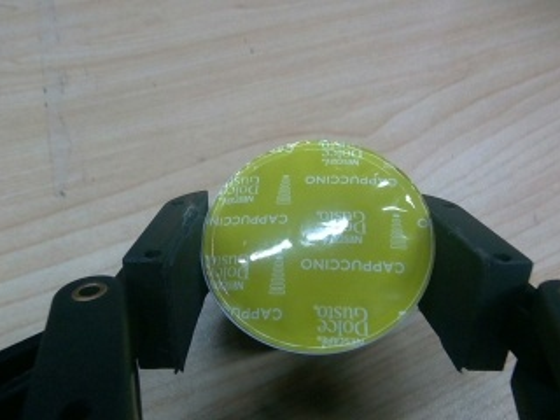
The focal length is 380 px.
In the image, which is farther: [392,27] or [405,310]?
[392,27]

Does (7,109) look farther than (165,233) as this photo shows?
Yes

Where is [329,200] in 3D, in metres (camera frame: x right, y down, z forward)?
(0.010, -0.002, 0.079)

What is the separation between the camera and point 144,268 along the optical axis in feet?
0.219

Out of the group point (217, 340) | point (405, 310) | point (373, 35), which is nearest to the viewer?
point (405, 310)

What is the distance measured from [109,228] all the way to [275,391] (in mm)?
80

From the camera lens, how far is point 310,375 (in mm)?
108

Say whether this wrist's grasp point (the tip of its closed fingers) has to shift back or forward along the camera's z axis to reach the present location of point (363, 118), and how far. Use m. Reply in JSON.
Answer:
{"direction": "forward", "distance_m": 0.045}

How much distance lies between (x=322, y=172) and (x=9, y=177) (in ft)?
0.444

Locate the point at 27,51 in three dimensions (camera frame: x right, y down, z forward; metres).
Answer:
(-0.130, -0.082, 0.192)

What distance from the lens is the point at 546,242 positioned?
12.7 centimetres

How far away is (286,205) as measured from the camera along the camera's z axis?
0.260 ft

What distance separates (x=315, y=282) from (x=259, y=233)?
0.015 meters

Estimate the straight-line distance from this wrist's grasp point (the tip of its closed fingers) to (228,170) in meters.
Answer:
0.048

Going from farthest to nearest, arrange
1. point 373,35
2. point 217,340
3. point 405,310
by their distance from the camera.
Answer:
point 373,35, point 217,340, point 405,310

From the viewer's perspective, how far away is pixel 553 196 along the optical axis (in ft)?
0.447

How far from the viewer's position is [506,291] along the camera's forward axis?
0.221 ft

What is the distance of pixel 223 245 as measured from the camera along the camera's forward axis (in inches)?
3.06

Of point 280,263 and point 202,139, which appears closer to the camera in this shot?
point 280,263

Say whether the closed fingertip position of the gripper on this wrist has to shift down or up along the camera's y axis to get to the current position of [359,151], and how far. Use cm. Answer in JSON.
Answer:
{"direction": "up", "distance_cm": 2.0}

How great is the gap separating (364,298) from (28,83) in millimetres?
191

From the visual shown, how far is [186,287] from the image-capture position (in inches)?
3.00

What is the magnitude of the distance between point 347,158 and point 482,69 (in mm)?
130

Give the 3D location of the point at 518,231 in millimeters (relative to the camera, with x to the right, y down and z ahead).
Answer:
(81, 7, 129)

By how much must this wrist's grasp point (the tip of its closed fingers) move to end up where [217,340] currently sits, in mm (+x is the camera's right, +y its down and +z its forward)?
(-26, 32, 0)

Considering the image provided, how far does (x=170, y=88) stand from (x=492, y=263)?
152 millimetres

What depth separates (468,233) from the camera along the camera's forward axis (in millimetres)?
74
